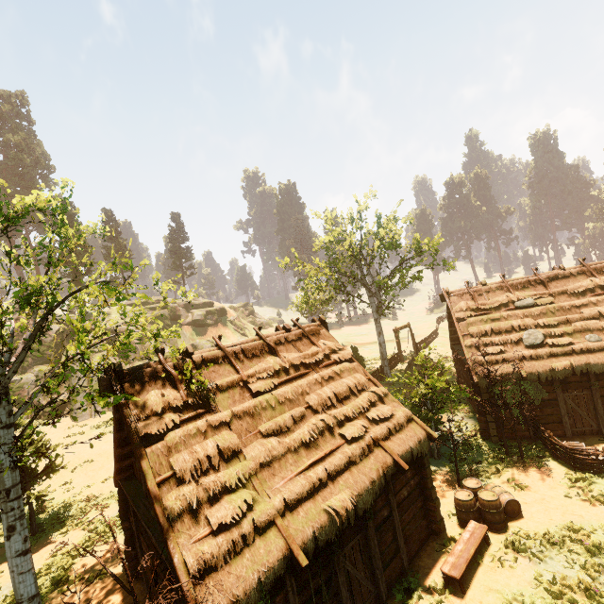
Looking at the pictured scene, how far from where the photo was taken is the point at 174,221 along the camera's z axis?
56.3 meters

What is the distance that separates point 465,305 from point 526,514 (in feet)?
35.5

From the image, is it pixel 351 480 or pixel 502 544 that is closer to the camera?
pixel 351 480

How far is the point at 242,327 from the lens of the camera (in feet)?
177

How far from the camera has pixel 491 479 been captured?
1275 centimetres

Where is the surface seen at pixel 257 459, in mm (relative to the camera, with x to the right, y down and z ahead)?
(-1167, 4091, 7863)

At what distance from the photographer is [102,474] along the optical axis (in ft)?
68.5

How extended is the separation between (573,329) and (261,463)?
16.5 m

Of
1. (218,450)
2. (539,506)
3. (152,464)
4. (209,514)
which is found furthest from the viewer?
(539,506)

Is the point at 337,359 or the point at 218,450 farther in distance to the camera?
the point at 337,359

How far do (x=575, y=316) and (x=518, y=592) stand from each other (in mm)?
13120

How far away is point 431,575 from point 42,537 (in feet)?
60.3

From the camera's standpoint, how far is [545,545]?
9.07 meters

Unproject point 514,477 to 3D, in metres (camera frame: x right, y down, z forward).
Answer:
(8.83, 7.26, 12.53)

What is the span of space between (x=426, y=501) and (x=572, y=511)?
4.92 m

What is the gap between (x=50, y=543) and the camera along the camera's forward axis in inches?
574

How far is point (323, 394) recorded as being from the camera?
10.3 m

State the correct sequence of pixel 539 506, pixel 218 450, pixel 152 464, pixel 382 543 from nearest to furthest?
pixel 152 464 → pixel 218 450 → pixel 382 543 → pixel 539 506

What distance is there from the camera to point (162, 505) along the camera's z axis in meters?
6.52

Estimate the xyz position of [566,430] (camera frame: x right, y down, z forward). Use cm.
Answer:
(1271, 619, 1450)

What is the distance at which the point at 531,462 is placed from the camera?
13172 mm

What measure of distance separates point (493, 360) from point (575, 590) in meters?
9.37

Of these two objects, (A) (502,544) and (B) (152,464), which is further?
(A) (502,544)
